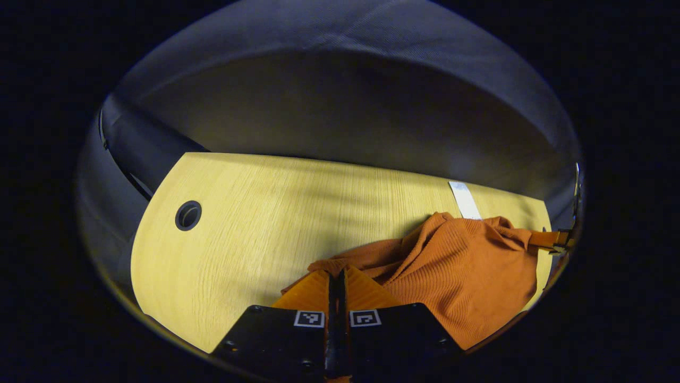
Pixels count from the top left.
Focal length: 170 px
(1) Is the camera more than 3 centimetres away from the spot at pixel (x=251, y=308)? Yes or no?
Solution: Yes
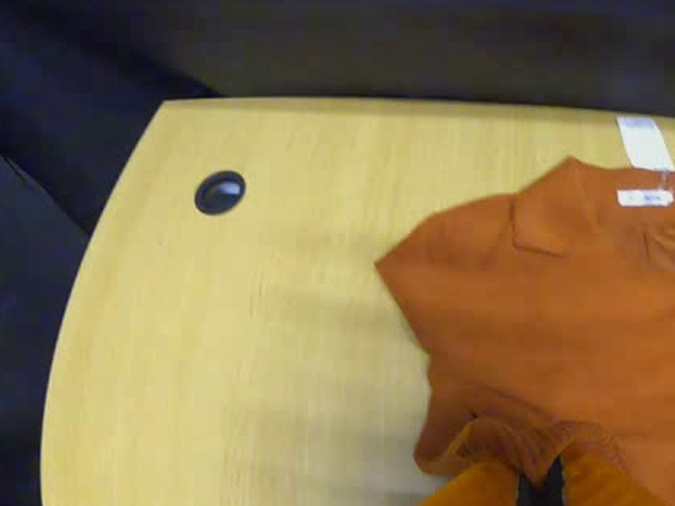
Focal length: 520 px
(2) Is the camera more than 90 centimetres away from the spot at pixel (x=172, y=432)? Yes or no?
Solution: No
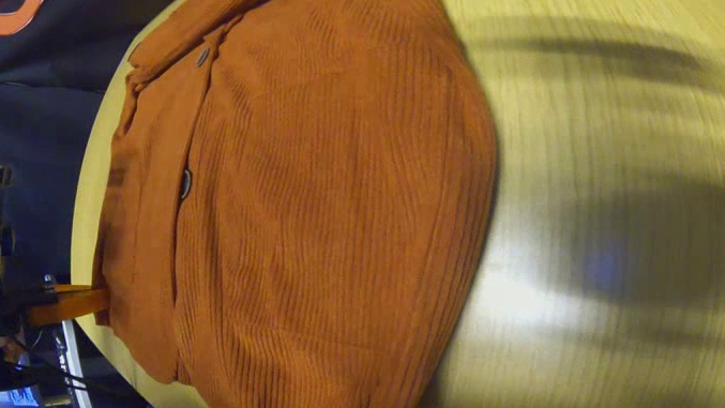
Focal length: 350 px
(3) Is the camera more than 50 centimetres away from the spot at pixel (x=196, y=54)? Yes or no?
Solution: No
